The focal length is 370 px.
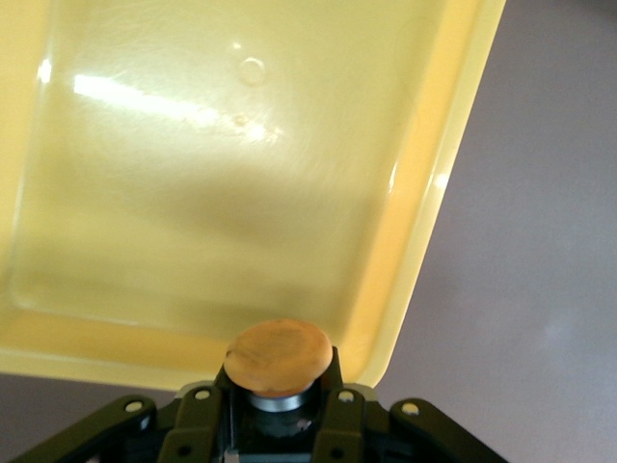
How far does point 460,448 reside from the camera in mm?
93

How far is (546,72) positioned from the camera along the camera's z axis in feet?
0.86

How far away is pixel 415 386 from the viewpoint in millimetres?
295

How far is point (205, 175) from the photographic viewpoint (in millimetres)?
229

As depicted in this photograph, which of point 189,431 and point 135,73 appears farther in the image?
point 135,73

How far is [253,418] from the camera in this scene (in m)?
0.12

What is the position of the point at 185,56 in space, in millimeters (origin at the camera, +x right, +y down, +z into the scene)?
(-72, -102, 214)

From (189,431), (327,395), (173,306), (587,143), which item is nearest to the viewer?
(189,431)

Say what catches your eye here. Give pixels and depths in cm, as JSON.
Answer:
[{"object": "yellow-orange cap", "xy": [278, 357], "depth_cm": 12.7}]

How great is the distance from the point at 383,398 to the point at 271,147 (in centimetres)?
20.8

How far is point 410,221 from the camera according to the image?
0.25m

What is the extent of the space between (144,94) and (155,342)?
150 mm

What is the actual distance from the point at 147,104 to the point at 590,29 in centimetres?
30.3

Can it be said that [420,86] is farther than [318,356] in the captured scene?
Yes

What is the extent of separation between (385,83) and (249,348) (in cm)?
19.0

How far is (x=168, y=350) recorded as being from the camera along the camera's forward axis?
23.3cm

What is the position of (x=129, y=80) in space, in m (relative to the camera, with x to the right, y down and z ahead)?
(-0.103, -0.086, 0.209)

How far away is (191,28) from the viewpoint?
21.2cm
